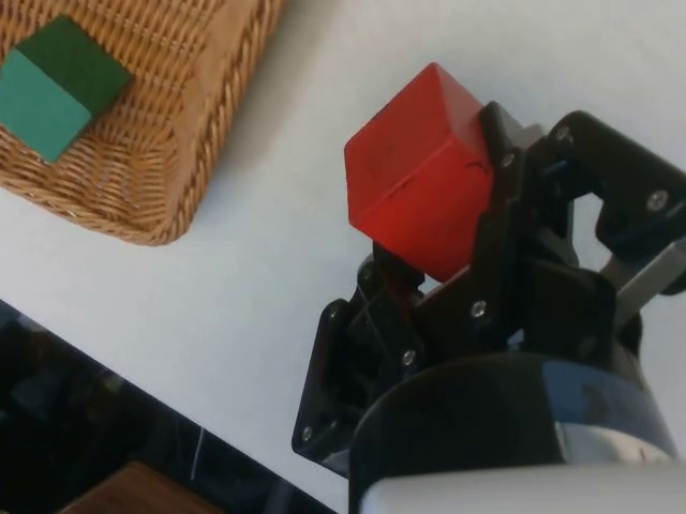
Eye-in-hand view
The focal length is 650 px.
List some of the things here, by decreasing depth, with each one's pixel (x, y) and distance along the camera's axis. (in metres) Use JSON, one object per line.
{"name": "wicker basket", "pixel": [140, 174], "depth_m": 0.427}
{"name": "green cube", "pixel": [57, 79], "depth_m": 0.342}

